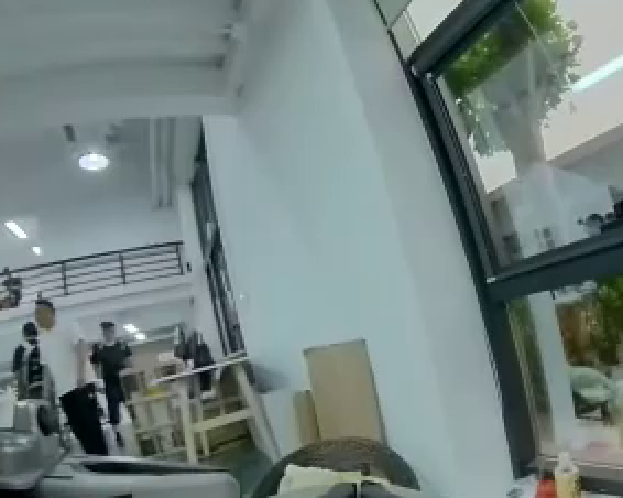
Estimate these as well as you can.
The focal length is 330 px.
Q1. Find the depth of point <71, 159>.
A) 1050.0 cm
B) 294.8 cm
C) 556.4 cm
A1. C) 556.4 cm

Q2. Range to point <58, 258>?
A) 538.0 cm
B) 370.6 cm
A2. A) 538.0 cm

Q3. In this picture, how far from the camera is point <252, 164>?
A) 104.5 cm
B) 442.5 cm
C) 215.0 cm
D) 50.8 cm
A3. C) 215.0 cm

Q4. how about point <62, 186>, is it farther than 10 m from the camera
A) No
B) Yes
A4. A) No

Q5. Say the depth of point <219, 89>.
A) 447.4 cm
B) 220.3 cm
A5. B) 220.3 cm

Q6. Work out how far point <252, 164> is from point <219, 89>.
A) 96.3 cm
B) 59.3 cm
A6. B) 59.3 cm

